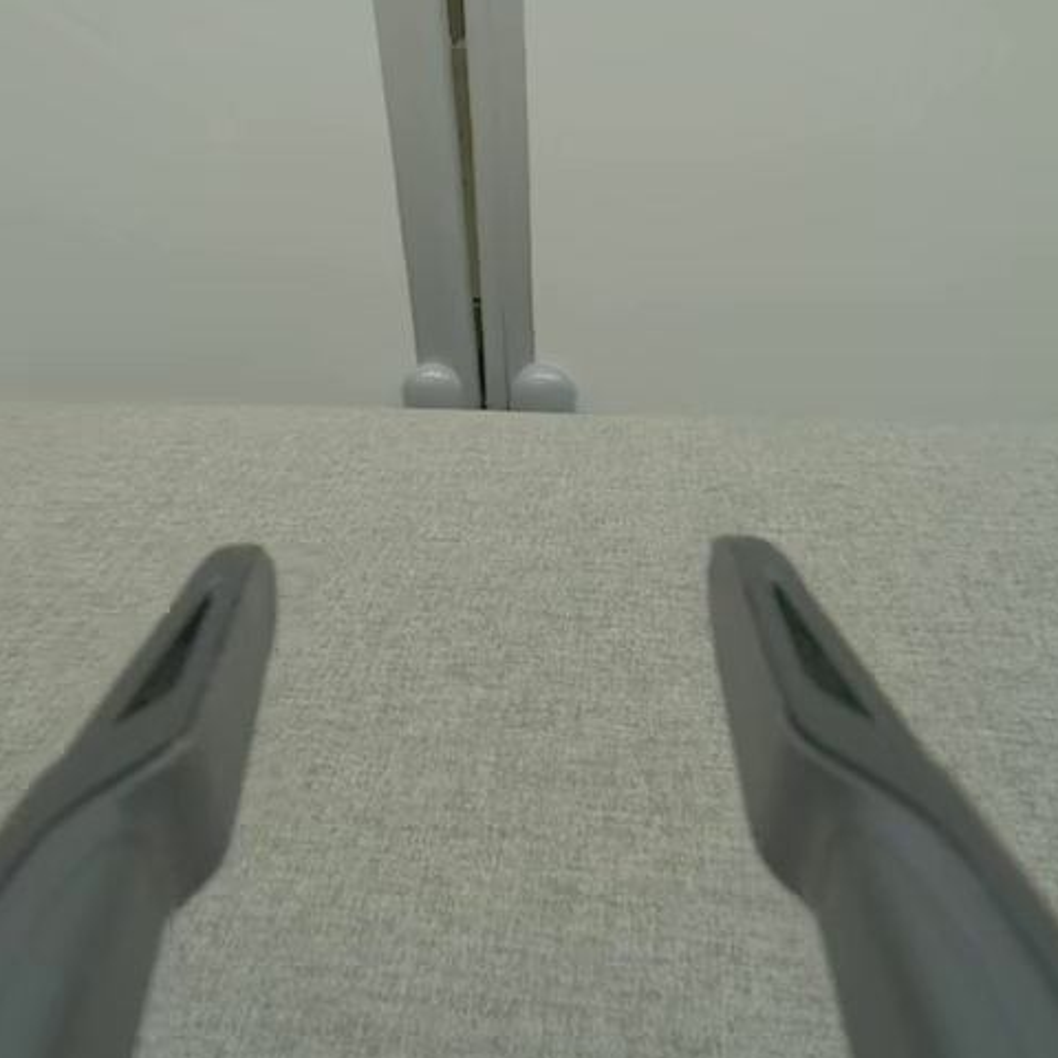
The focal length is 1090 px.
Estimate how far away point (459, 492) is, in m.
0.313
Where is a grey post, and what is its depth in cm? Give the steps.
Location: (452, 137)
Edges: (380, 60), (525, 47)
Size in pixels = sqrt((525 - 380)^2 + (60 - 47)^2) = 146 px
Physical size: about 7.8 cm
Distance from the camera = focal length * physical size / size in pixels = 1090 * 7.8 / 146 = 58.2 cm
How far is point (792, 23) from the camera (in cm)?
52.9
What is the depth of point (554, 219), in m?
0.611
